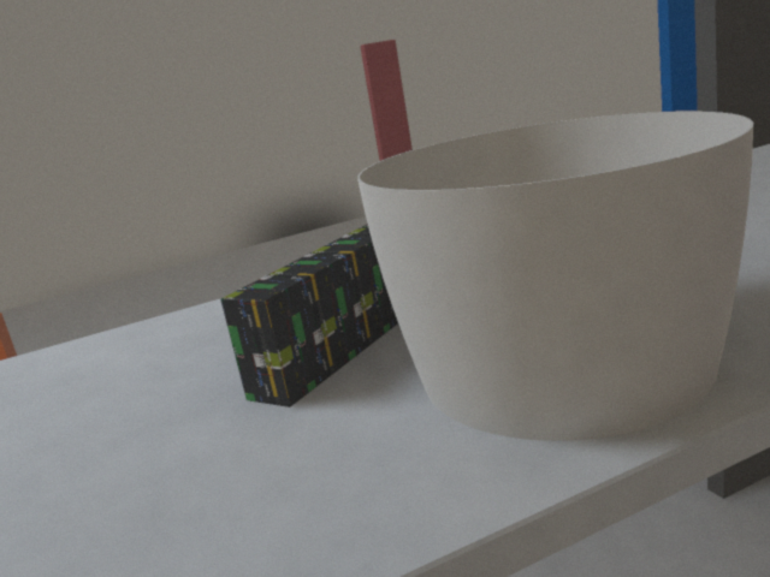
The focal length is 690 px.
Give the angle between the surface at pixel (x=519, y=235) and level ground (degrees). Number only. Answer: 86
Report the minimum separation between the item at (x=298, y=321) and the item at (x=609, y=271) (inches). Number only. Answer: 2.2
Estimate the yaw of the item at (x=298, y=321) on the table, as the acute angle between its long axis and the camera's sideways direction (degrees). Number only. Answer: 58
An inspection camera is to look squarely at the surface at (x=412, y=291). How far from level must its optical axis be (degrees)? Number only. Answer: 6
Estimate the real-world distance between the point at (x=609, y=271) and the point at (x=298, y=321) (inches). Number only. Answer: 9.9
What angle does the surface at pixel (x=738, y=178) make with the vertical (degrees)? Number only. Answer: 3
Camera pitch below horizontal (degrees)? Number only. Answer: 18
